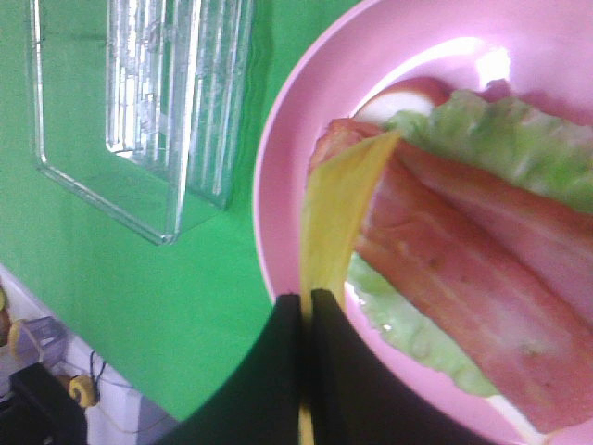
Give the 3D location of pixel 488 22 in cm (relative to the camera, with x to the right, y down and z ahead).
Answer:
(6.9, -6.5, 16.7)

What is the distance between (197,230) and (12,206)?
26.9 centimetres

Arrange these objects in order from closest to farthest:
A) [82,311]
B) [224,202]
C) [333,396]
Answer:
[333,396] < [224,202] < [82,311]

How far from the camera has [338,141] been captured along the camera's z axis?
0.191m

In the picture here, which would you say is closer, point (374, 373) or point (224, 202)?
point (374, 373)

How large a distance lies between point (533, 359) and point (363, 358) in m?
0.105

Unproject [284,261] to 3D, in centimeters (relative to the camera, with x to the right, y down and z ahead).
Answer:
(-0.5, 2.8, 23.3)

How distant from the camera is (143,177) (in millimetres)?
316

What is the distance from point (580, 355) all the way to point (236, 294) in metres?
0.195

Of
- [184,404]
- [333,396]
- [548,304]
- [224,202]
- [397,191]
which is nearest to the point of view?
[333,396]

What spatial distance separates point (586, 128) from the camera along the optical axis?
147 mm

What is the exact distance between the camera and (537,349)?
0.159m

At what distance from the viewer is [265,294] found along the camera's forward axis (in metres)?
0.281

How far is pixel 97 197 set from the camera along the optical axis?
0.895 feet

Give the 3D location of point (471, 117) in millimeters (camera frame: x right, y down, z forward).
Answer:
(62, -31, 164)

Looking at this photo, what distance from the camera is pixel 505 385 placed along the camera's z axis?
168 millimetres

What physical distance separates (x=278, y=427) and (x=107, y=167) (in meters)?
0.317

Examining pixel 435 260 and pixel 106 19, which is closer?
pixel 435 260

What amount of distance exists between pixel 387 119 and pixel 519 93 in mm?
47

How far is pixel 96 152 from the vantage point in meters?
0.348

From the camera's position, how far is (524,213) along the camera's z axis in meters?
0.154

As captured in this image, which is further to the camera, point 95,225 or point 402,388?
point 95,225

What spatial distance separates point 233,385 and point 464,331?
0.125 m
